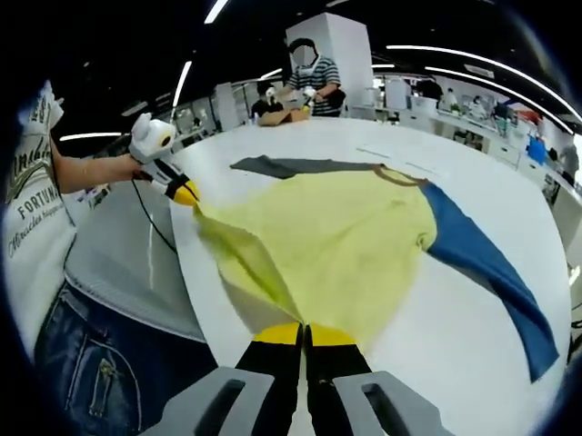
**How far does the surface at (361, 78) lie from the point of view of this shot (cm)? Return JSON.**
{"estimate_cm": 229.3}

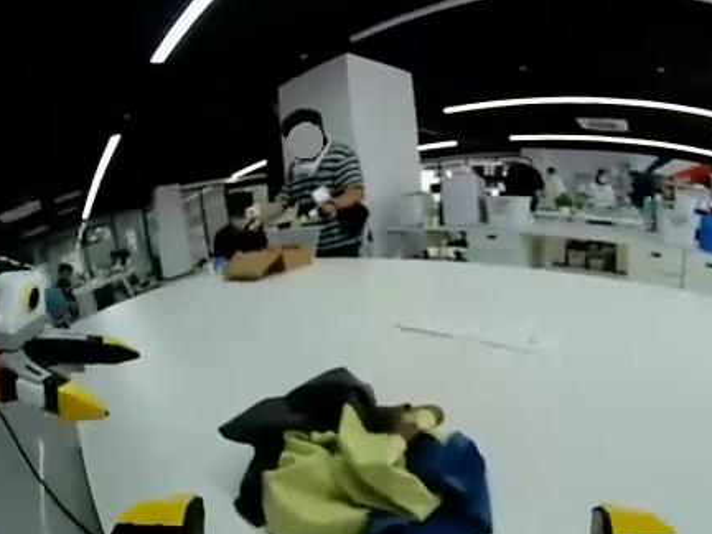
**How far does the surface at (340, 200) lie from the point of view of this shot (cm)? Return JSON.**
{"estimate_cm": 181.4}

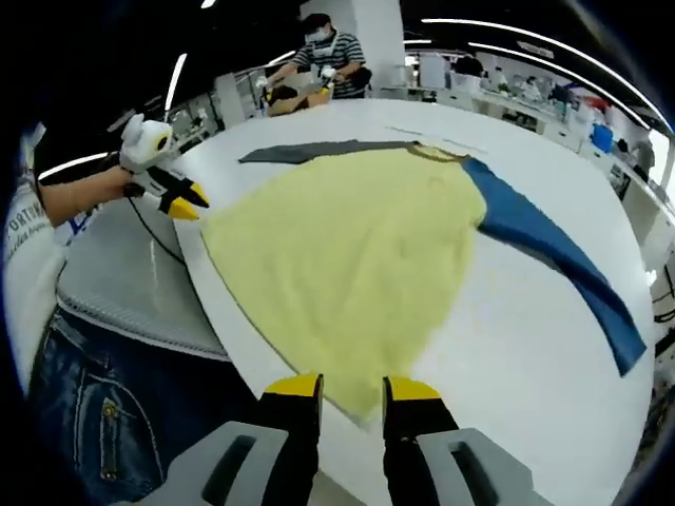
**How far does the surface at (398, 85) lie from the point of view of this shot (cm)? Return JSON.**
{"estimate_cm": 202.0}

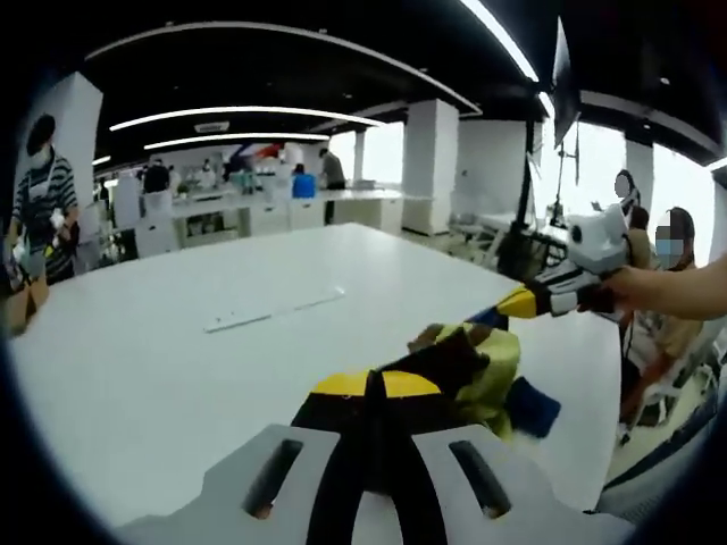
**How far does the surface at (192, 265) lie from the point of view of this shot (cm)? Return JSON.**
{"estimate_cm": 59.2}

